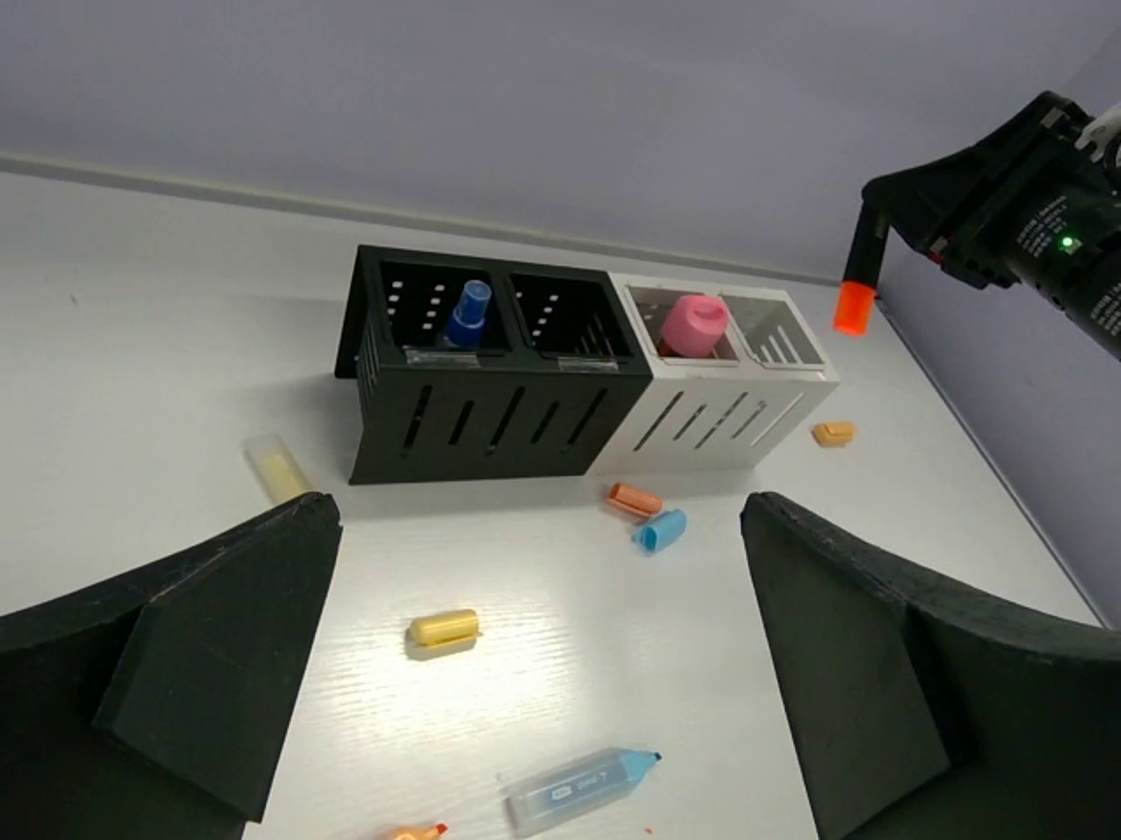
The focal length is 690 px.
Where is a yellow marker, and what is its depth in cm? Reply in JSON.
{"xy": [449, 629], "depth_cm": 42.3}
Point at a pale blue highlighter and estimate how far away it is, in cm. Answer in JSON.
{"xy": [554, 797], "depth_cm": 39.1}
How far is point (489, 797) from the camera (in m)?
0.391
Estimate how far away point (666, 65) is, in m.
0.654
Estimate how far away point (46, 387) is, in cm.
43.8
